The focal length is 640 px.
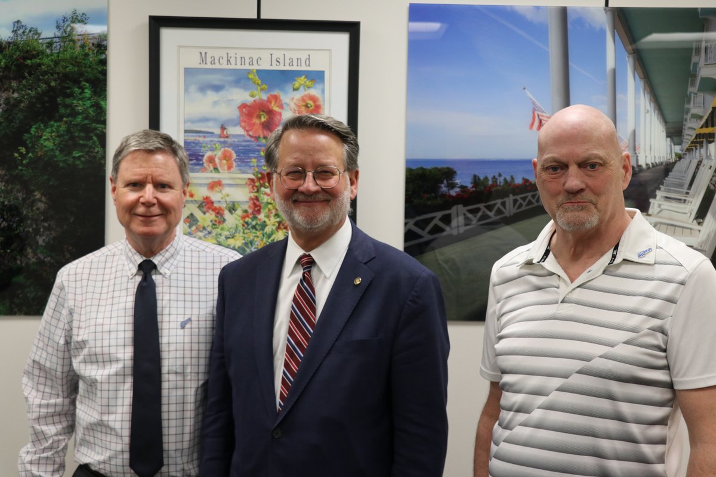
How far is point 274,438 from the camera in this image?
1639 mm

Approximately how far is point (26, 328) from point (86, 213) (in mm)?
544

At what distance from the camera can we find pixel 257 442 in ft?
5.48

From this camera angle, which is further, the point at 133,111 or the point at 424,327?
the point at 133,111

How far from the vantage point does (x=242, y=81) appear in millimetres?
2625

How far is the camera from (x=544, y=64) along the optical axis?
2637mm

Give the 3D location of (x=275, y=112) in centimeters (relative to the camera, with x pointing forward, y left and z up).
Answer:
(263, 34, 52)

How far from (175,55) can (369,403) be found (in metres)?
1.70

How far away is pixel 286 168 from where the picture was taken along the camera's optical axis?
1.76 metres

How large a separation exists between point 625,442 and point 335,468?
693 millimetres

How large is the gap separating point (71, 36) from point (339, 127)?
1.49m

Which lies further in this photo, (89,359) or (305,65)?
(305,65)

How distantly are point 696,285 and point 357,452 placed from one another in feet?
2.92

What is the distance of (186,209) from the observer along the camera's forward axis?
2.64 m

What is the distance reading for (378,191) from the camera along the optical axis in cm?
266

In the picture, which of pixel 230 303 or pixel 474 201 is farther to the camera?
pixel 474 201

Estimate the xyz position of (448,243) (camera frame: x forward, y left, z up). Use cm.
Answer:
(265, -38, -2)

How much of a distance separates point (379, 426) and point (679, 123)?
6.16 ft

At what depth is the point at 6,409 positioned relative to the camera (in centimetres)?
265

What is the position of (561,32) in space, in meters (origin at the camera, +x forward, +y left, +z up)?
(2.62, -0.84, 0.85)

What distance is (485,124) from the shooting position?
266 cm
